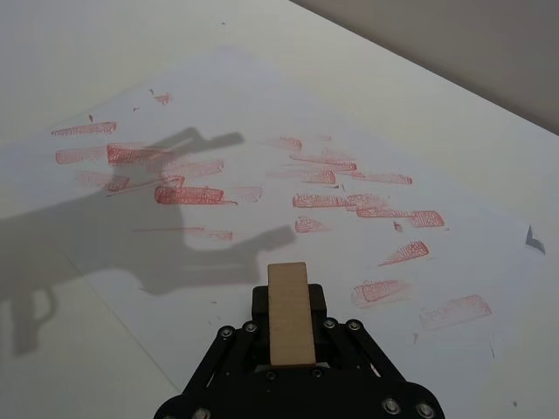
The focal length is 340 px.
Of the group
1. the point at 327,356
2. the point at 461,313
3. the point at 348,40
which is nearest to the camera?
the point at 327,356

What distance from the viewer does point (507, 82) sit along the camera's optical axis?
0.980ft

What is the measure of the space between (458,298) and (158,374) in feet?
0.55

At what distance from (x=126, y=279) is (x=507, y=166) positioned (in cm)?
26.6

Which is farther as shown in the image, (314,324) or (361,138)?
(361,138)

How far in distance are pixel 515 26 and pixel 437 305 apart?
0.24 metres

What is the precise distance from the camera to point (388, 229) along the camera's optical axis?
0.698ft

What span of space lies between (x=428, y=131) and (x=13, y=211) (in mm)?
286

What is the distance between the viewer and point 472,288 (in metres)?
0.20

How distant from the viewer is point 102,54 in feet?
0.91

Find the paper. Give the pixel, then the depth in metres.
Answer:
(175, 209), 0.211 metres

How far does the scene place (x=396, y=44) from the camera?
339mm

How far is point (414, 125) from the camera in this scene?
0.860 ft

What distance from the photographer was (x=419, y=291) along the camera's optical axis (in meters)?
0.20

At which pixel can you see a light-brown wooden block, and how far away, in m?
[290, 313], 0.139 m

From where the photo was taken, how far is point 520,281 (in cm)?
20.3

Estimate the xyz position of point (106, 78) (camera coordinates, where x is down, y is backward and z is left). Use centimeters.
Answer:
(-10.1, -26.3, 13.5)

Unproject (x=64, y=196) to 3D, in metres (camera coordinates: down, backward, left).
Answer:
(-0.008, -0.212, 0.135)

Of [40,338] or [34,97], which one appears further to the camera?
[34,97]
